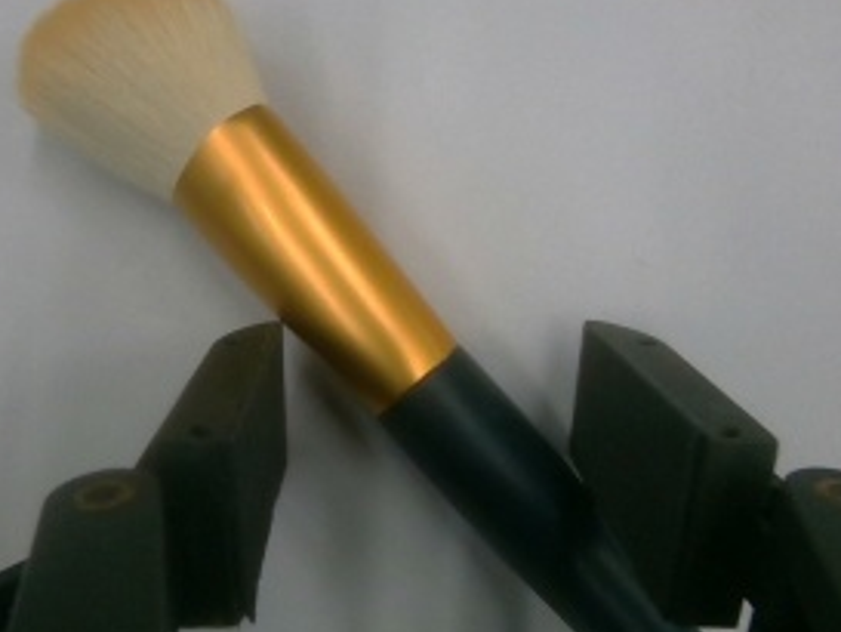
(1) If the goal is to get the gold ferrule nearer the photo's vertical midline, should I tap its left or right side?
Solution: Left.
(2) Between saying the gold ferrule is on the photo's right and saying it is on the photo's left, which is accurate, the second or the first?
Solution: The second.
